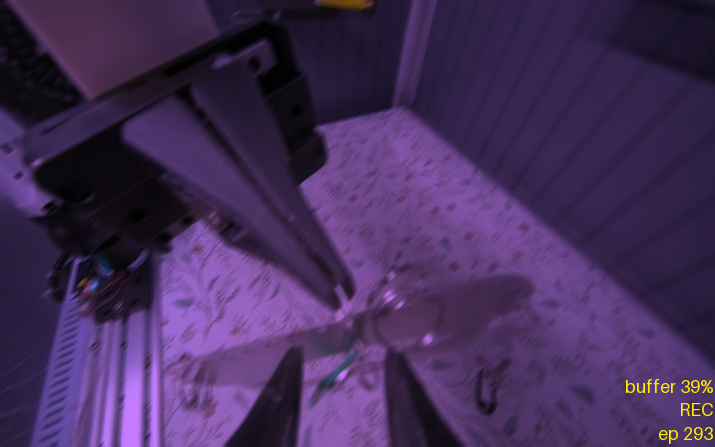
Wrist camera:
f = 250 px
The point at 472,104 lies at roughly 0.64 m from the camera.
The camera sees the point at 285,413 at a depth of 0.06 m.
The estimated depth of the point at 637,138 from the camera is 0.40 m.
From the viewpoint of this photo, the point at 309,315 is 0.39 m away.
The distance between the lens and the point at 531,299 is 0.42 m.
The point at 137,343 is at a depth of 0.35 m.
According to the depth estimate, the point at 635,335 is 0.39 m from the camera.
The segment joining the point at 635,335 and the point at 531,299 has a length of 0.15 m.
